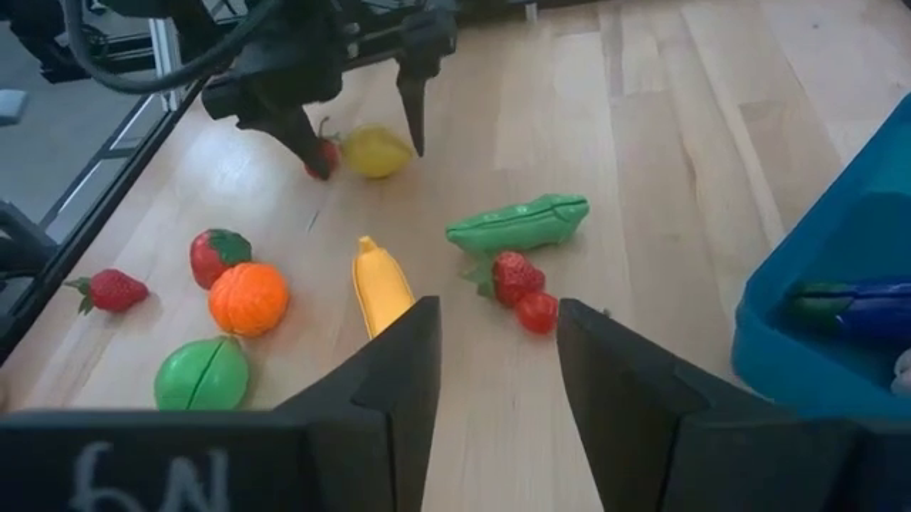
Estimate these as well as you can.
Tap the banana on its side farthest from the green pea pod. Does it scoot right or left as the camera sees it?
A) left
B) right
B

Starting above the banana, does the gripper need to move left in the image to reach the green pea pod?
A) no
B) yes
A

